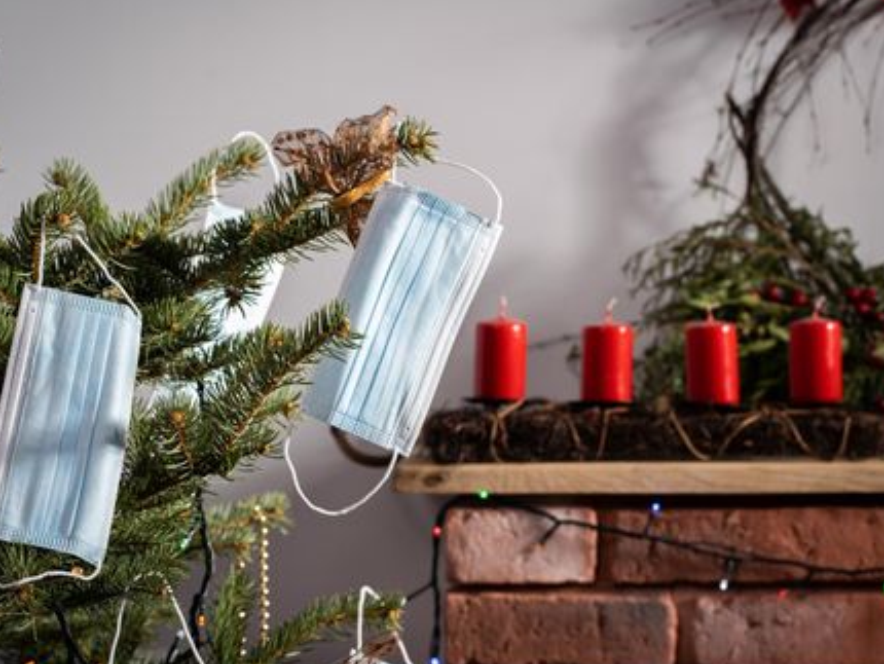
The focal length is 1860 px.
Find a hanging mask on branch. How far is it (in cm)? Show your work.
Pixel: (60, 426)
Edges: (35, 578), (89, 249)
Size in pixels = √((89 - 35)² + (578 - 249)²) = 333 px
Real size ≈ 22.4 cm
Depth = focal length · real size / size in pixels = 1860 · 22.4 / 333 = 125.1 cm
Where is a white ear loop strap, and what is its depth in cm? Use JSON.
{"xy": [27, 578], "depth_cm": 124.8}
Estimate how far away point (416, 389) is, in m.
1.363
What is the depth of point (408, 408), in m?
1.362
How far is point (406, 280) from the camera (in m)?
1.359
